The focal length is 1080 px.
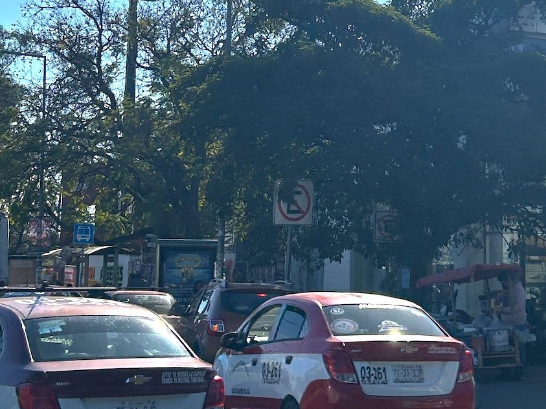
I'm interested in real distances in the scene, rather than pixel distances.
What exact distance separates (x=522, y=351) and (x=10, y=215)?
72.2 ft

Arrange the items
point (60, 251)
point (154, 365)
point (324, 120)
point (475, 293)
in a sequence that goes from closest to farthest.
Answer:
point (154, 365)
point (324, 120)
point (475, 293)
point (60, 251)

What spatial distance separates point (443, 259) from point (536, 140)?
7785 mm

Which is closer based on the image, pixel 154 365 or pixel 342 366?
pixel 154 365

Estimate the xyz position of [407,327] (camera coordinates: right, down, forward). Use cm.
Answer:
(130, 120, 1042)

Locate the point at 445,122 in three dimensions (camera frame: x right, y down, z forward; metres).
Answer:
(3.18, -1.51, 19.65)

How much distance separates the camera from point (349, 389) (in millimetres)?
9662

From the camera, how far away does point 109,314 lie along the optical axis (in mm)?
8312

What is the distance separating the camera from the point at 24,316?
8034 mm

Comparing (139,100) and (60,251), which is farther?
(60,251)

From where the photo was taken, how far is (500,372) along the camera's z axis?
18478 mm

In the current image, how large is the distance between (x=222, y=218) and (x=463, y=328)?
6038 mm

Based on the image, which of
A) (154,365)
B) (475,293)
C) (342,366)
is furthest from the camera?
(475,293)

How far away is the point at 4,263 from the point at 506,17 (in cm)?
1328

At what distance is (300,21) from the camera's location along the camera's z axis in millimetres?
20689

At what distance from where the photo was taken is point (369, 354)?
32.0ft

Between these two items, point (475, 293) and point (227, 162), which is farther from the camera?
point (475, 293)

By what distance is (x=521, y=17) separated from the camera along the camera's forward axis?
74.4 ft

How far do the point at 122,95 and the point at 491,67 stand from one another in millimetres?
16803

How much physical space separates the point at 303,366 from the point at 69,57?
26200 mm

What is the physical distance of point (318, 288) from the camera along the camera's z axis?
32.2m

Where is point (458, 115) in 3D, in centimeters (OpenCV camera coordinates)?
(336, -161, 1933)

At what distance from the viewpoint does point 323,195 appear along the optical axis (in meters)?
20.4
